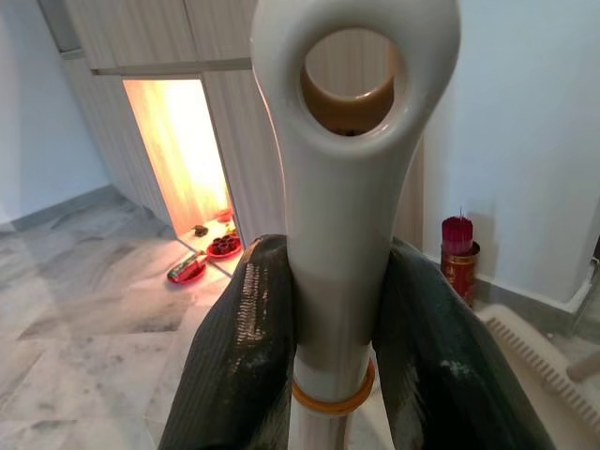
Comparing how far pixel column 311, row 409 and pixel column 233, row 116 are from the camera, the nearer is pixel column 311, row 409.
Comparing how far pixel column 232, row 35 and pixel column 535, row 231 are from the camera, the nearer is pixel column 232, row 35.
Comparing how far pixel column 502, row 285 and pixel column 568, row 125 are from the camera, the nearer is pixel column 568, row 125.
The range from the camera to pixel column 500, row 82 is 841 mm.
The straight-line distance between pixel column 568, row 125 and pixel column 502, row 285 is 455 mm.
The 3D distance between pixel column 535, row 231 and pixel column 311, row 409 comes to 992 mm.
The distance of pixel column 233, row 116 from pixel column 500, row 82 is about 606 mm.
